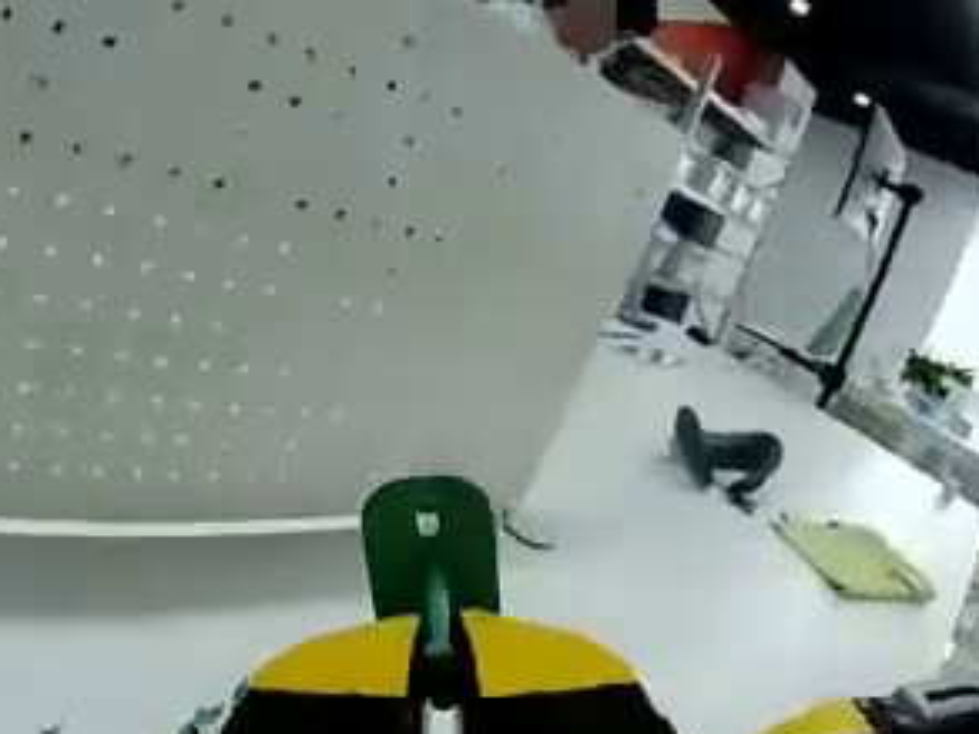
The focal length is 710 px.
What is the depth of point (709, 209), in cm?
422.3
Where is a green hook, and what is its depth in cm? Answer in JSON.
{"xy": [424, 544], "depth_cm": 12.6}
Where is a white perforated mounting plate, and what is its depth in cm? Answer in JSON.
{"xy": [75, 269], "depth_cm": 32.1}
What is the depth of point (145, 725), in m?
0.273
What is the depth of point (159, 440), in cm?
38.9
